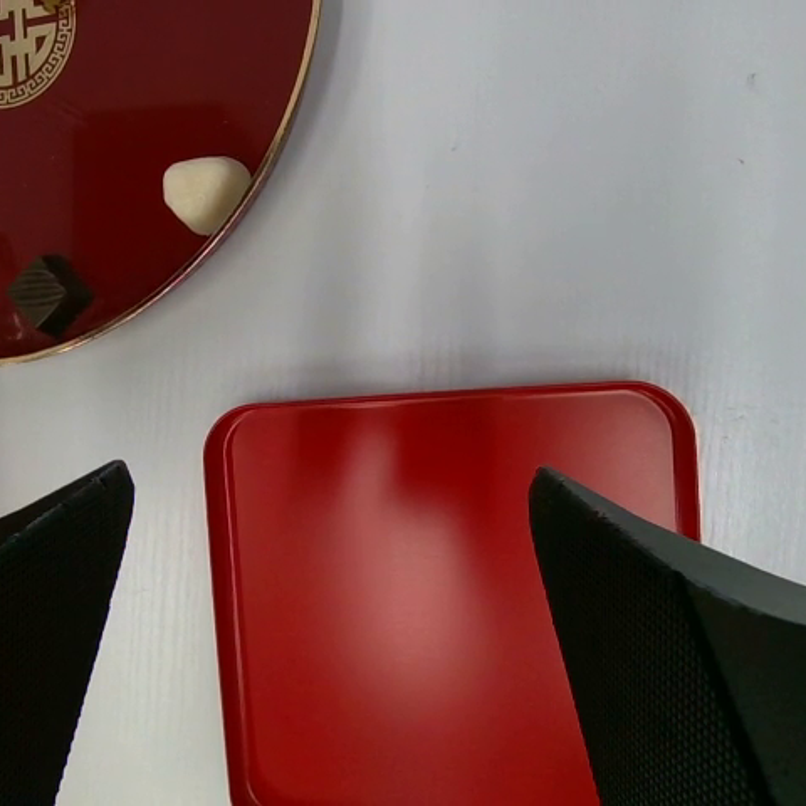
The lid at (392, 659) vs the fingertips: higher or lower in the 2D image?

The lid at (392, 659) is lower in the 2D image.

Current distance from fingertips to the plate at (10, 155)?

0.24 m away.

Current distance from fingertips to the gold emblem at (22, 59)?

0.26 m away.

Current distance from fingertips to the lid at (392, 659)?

0.14 m away.

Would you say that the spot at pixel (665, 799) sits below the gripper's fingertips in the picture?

Yes.

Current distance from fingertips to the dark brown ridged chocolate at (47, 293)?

0.18 m away.

